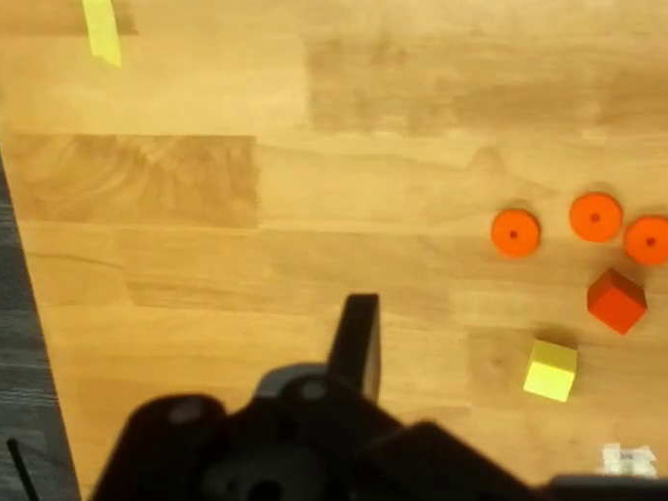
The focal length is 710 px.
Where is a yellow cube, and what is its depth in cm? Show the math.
Position in the image: (552, 358)
Edge pixels: (544, 396), (557, 345)
Size in the image = √((557 - 544)² + (396 - 345)²) = 53 px
Physical size ≈ 4.0 cm
Distance from the camera = focal length × physical size / size in the image = 710 × 4.0 / 53 = 53.6 cm
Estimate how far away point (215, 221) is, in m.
0.58
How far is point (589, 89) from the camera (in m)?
0.49
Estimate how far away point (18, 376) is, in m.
1.67
